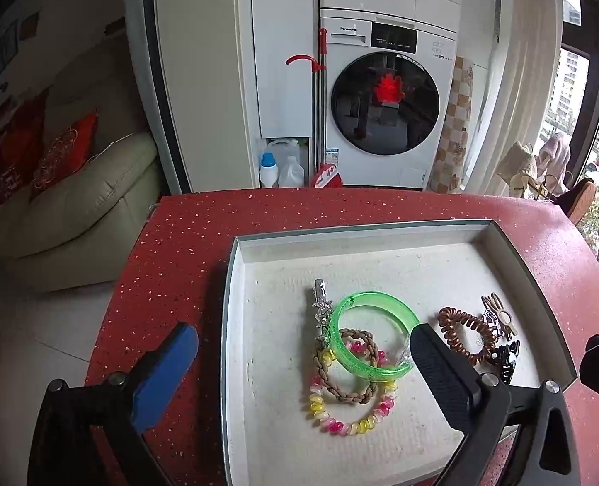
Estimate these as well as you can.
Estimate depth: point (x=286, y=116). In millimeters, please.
1048

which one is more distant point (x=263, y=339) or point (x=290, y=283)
point (x=290, y=283)

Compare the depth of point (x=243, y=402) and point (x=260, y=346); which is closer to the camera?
point (x=243, y=402)

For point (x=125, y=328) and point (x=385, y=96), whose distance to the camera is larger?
point (x=385, y=96)

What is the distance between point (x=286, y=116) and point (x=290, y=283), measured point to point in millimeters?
1018

